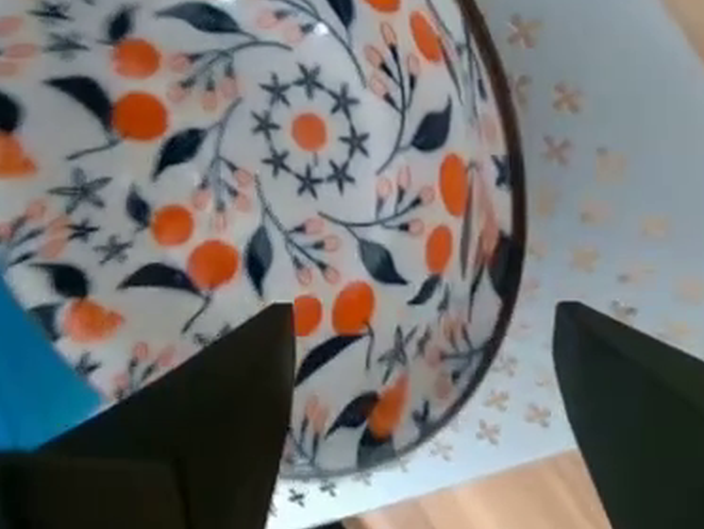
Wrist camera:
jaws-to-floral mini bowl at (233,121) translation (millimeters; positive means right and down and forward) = [-45, -29, 54]
